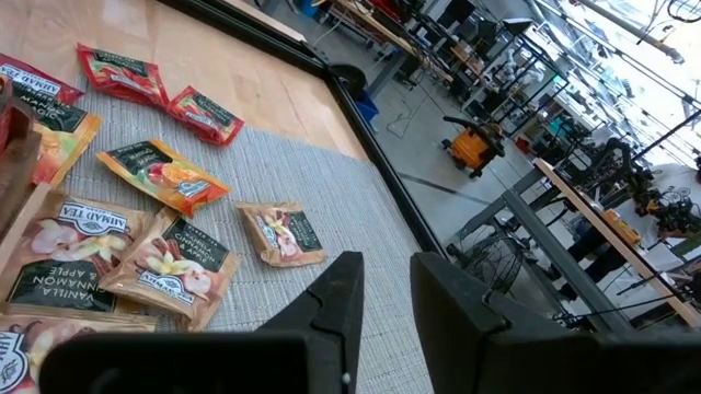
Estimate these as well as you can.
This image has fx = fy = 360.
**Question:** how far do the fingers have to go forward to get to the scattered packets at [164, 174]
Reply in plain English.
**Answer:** About 157 mm along the axis.

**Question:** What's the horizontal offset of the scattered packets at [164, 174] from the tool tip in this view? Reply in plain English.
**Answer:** Around 151 mm to the left.

